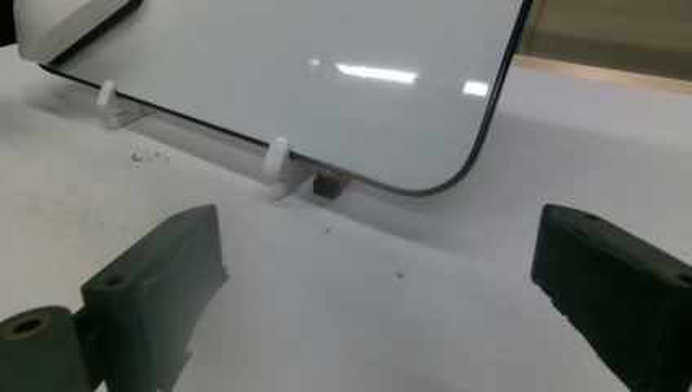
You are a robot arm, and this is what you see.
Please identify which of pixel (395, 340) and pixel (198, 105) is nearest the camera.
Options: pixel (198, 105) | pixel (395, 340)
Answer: pixel (395, 340)
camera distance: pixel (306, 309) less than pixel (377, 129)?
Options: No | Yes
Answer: Yes
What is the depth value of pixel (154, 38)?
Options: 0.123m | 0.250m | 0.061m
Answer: 0.250m
